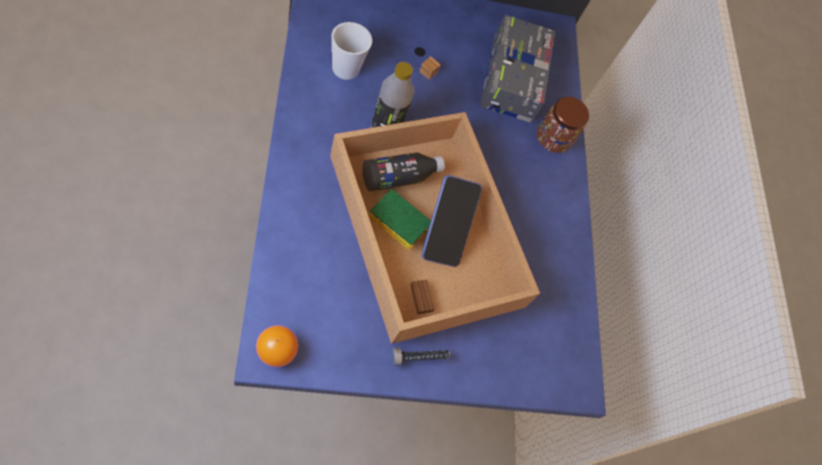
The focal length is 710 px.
the bolt at 417,355 camera distance - 1.19 m
the sponge at 399,219 distance from lens - 1.29 m
farther object (pixel 99,400 | the bottle at 395,97) - pixel 99,400
the phone at 451,221 observed depth - 1.27 m
range to pixel 542,76 - 1.45 m
